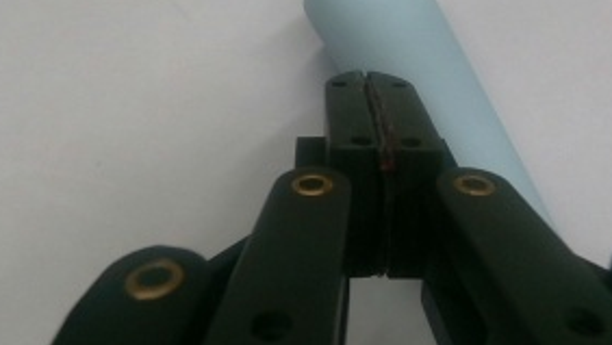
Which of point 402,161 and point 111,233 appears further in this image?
point 111,233

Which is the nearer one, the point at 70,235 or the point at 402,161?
the point at 402,161

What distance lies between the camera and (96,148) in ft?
0.425

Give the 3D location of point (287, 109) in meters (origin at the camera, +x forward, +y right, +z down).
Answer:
(0.127, -0.005, -0.017)

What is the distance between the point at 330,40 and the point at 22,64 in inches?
3.56

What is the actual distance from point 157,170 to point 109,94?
2.8 centimetres

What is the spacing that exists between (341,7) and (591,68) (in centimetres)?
7.2

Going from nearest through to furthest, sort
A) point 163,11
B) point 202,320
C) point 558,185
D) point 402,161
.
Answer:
point 202,320
point 402,161
point 558,185
point 163,11

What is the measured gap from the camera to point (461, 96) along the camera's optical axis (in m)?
0.102

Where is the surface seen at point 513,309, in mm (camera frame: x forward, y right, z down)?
(53, 24, 16)

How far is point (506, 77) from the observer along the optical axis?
0.123m

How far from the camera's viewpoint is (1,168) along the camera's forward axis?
13.1 centimetres

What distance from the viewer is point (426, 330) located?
107 millimetres

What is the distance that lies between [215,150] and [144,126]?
0.071 feet

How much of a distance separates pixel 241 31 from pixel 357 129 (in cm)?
6.5

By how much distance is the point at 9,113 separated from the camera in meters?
0.136

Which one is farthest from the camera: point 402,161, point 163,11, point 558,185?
point 163,11

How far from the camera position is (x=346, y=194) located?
0.249 feet

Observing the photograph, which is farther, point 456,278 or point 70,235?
point 70,235

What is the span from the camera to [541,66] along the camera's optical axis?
0.404 feet

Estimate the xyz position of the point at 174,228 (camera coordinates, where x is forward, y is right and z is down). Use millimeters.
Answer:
(121, -32, 14)

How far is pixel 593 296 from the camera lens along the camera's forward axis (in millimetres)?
54
